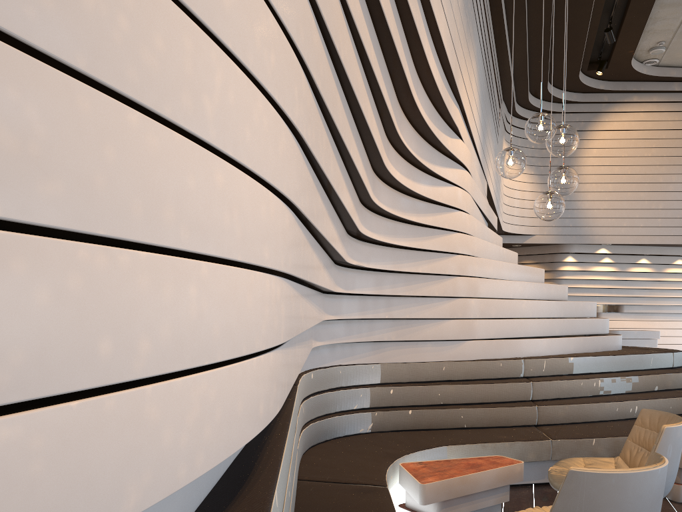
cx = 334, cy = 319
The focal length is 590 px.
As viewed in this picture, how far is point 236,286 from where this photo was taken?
1085 mm

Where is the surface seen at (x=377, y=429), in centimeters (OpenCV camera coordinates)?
(33, 85, 455)

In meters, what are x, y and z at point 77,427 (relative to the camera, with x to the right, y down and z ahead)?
(-0.29, 0.12, 0.67)

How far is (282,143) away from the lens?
4.46ft

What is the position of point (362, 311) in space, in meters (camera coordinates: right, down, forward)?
(0.21, -0.06, 4.36)

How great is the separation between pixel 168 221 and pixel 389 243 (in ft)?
11.1

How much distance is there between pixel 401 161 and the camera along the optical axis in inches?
150

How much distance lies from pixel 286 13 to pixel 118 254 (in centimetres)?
85

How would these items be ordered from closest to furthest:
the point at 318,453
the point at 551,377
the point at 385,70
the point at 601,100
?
the point at 385,70 < the point at 318,453 < the point at 551,377 < the point at 601,100

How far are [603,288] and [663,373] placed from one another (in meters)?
8.18

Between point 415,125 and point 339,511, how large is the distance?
7.98 ft

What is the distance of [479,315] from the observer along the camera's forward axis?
510cm

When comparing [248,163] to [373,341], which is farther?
[373,341]

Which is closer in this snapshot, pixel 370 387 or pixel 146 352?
pixel 146 352

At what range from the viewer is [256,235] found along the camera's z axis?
1185 millimetres

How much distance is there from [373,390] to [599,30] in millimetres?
8757

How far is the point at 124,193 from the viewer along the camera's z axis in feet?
2.41

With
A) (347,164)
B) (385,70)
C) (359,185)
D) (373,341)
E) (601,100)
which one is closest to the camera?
(347,164)

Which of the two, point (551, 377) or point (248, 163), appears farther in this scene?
point (551, 377)

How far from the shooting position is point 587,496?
7.32 feet

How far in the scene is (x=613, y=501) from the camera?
2220mm

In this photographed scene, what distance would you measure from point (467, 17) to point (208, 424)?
454 cm

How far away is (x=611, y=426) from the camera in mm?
4959
